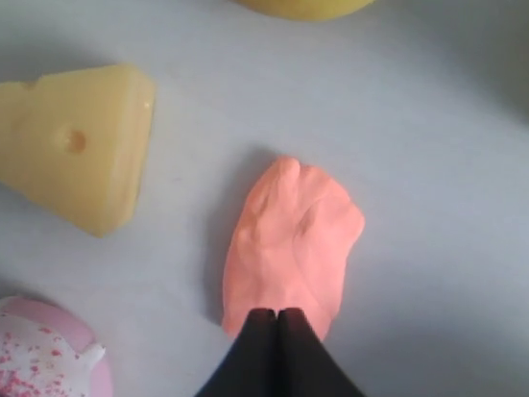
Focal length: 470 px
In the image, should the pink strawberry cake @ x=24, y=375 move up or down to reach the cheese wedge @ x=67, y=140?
up

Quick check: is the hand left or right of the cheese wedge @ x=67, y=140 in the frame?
right

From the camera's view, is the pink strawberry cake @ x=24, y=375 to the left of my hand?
yes

